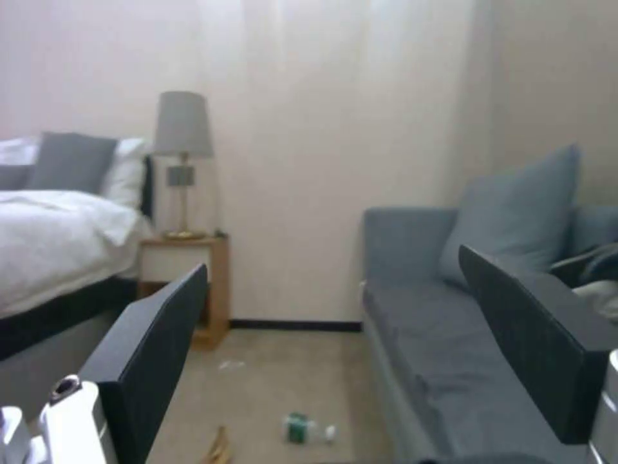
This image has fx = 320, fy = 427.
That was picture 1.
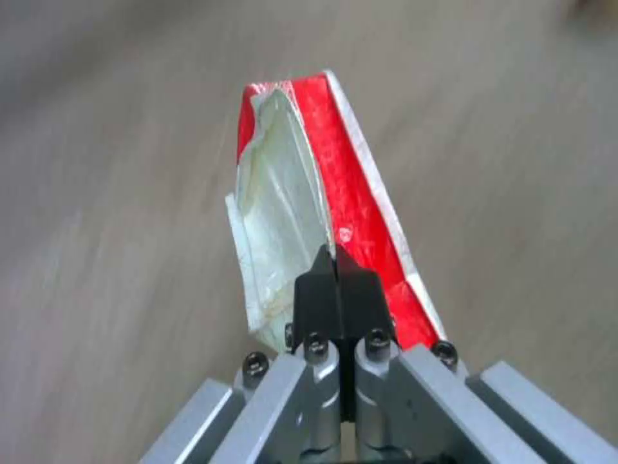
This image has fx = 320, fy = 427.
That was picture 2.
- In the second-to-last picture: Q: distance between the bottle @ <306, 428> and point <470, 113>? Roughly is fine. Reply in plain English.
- approx 1.6 m
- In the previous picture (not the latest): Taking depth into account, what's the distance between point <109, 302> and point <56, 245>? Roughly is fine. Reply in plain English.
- Around 0.5 m.
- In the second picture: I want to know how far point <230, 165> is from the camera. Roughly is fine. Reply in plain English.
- Maybe 0.3 m.
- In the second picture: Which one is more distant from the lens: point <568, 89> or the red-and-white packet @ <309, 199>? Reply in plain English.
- The farther one is point <568, 89>.
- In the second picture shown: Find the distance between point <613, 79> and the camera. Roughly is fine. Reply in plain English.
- I'd estimate 0.4 m.
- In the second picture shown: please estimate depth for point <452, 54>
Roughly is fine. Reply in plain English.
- I'd say 0.4 m.
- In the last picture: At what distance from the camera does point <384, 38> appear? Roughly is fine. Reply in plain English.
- That's 0.4 m.
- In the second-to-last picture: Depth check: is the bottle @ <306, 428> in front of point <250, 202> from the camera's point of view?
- Yes.
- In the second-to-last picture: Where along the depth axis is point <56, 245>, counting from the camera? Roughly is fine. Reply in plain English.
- About 1.2 m from the camera.
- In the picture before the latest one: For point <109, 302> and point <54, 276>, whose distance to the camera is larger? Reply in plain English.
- Point <109, 302>, I'd say.
